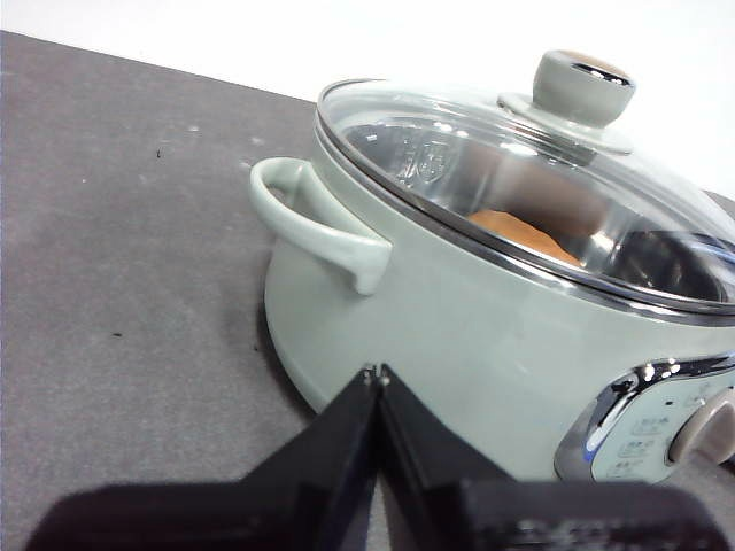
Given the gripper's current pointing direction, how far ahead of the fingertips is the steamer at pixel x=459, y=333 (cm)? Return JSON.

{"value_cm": 6.6}

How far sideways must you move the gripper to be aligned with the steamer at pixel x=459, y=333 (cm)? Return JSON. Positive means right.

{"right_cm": 3.2}

